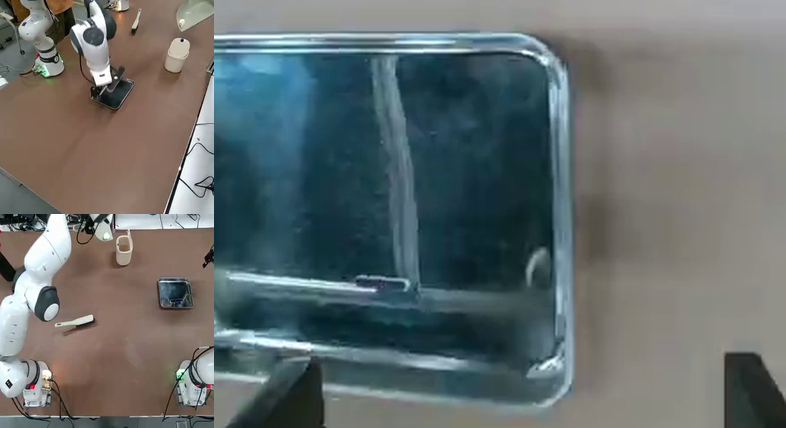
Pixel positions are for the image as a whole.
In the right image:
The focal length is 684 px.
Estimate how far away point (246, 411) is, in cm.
11.6
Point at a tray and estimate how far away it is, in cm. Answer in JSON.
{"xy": [344, 206], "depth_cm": 38.5}
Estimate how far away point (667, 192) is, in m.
0.353
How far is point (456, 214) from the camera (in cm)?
37.4
